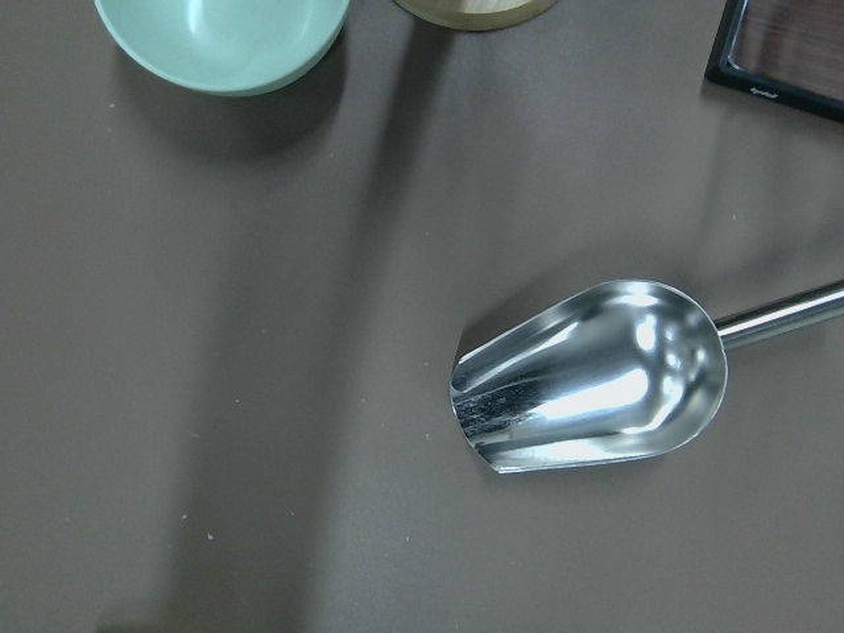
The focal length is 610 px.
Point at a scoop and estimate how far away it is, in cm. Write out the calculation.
Location: (594, 375)
Opposite edges: (640, 280), (659, 453)
Size in the image = √((659 − 640)² + (453 − 280)²) = 174 px
Actual size ≈ 9.7 cm
Distance = focal length × actual size ÷ size in the image = 610 × 9.7 ÷ 174 = 34.0 cm
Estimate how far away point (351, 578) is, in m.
0.367
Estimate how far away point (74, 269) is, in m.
0.361
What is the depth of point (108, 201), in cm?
36.0
